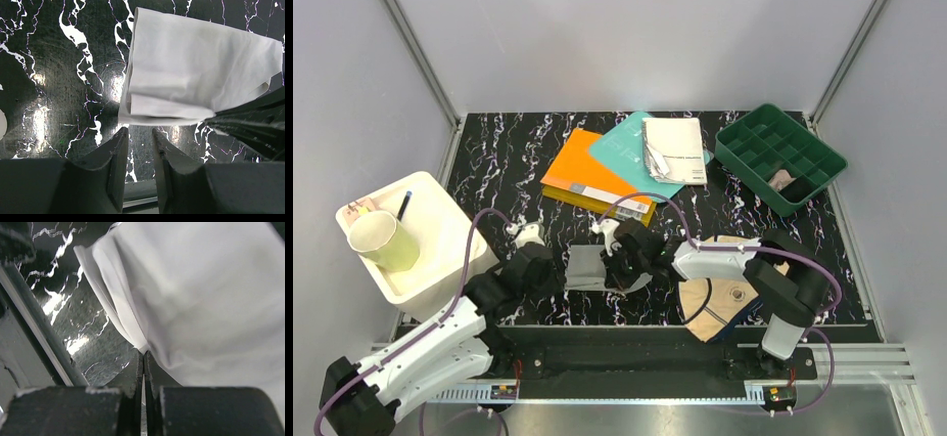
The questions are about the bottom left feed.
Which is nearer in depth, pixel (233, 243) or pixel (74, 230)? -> pixel (233, 243)
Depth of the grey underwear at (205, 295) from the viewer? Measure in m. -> approximately 0.143 metres
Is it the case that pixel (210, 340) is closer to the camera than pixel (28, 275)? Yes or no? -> yes
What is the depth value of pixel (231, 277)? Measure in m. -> approximately 0.134 metres
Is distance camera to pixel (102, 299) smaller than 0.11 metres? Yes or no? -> no
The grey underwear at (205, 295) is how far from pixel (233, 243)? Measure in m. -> approximately 0.041 metres
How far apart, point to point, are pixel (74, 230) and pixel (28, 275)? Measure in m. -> approximately 0.081 metres
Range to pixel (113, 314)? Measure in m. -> approximately 0.166 metres
